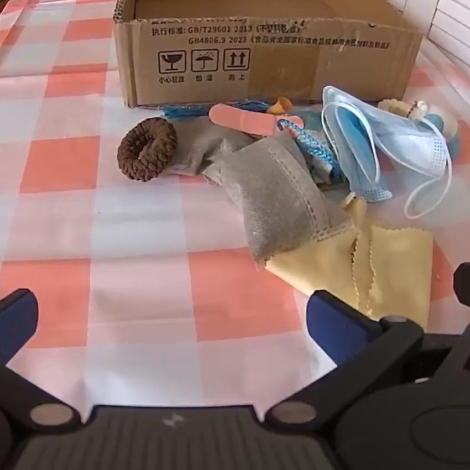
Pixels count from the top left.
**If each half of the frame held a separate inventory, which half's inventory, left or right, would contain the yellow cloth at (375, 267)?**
right

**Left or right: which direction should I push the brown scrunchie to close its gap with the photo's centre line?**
right

